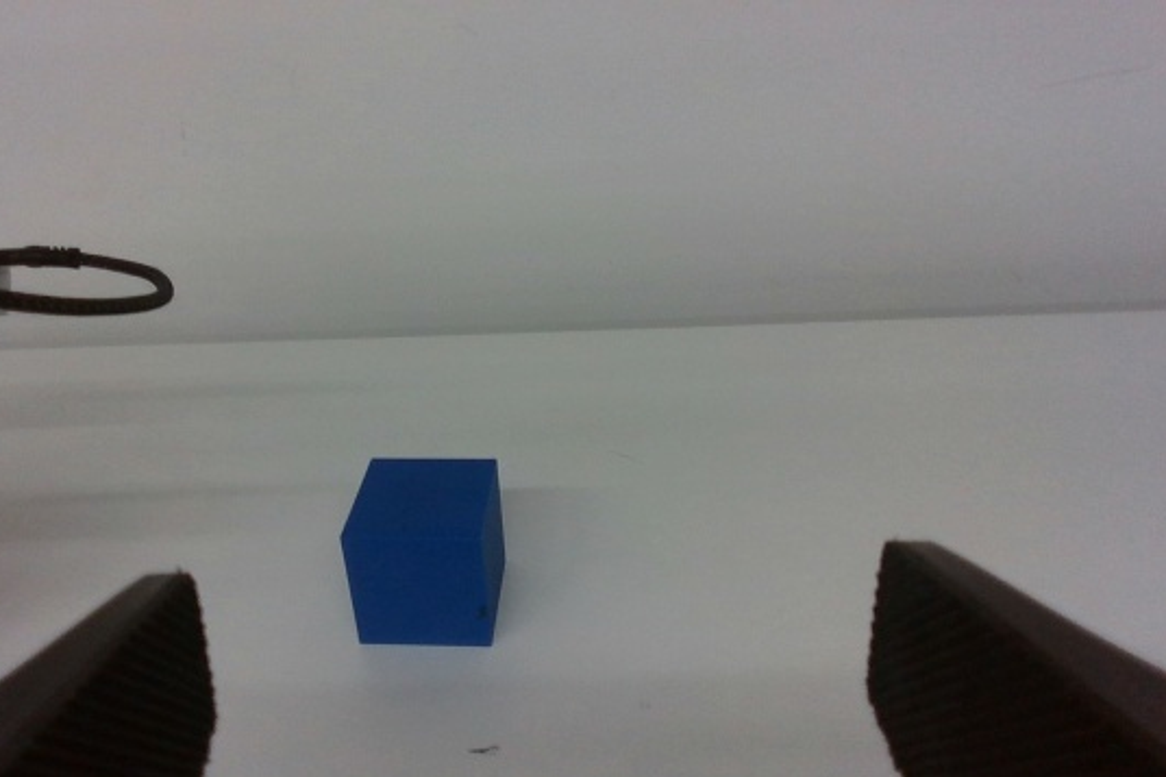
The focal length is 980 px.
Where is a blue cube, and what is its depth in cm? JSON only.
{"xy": [425, 551], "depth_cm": 34.0}
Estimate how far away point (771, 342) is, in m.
0.566
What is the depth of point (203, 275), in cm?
64.9
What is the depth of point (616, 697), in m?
0.335
